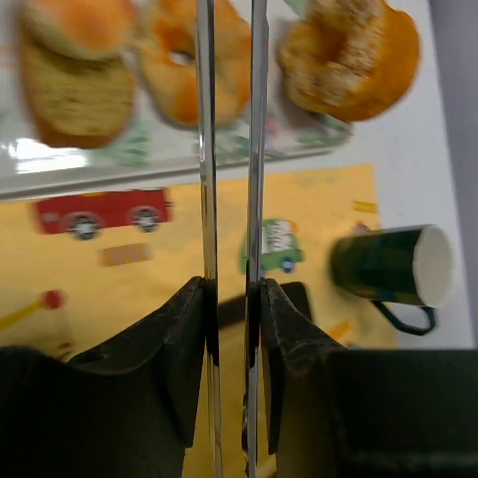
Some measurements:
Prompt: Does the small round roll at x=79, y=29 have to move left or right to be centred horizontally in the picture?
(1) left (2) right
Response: 2

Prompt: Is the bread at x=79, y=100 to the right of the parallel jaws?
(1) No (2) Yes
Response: 1

